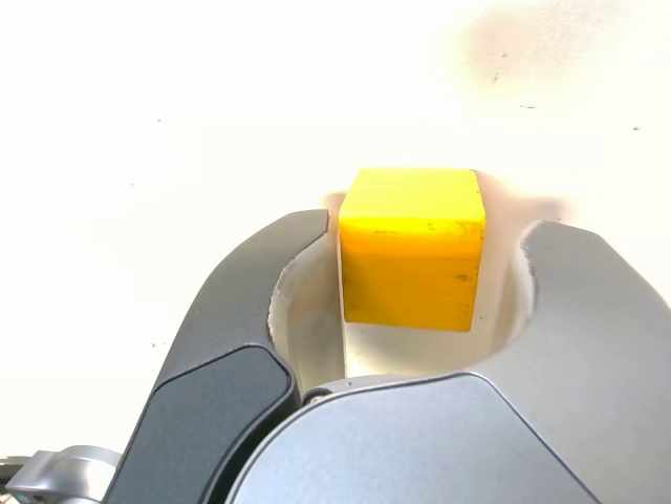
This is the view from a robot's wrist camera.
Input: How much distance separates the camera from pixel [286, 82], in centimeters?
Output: Estimated at 12.8 centimeters.
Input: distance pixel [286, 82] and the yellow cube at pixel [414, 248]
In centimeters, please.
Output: Around 6.8 centimeters.
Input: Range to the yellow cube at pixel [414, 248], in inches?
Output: It's about 4.0 inches away.
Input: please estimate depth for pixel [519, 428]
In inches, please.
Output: 2.1 inches.
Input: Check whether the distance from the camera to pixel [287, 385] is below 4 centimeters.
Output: no
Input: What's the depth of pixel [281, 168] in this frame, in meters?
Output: Roughly 0.143 meters.
